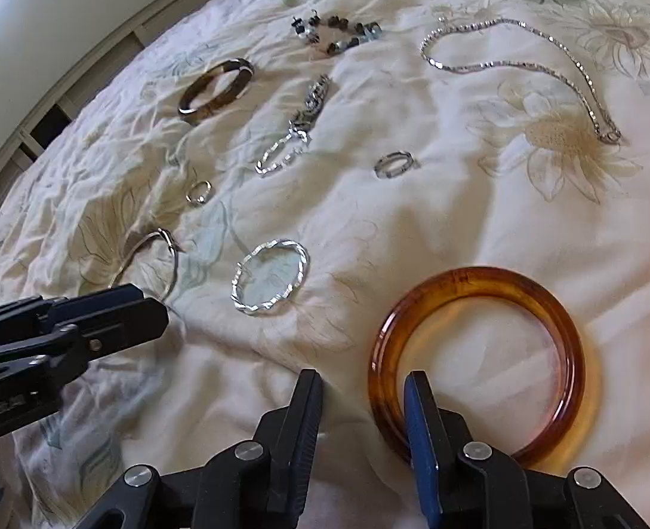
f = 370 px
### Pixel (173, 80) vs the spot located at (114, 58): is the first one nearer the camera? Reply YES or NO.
YES

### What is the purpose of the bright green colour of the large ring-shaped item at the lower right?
The large ring-shaped item at the lower right is not green; it is a translucent amber-brown.

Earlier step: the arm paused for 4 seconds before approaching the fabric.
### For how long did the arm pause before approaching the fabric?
The arm paused for 4 seconds.

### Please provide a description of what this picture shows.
The picture shows several bracelets, rings and chain-like pieces of jewellery spread over a pale, wrinkled fabric with a floral pattern, with black gripper jaws visible at the bottom and left edges.

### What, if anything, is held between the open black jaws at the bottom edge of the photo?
Nothing is held between the jaws, although one of them overlaps the edge of a large ring-shaped item in the view.

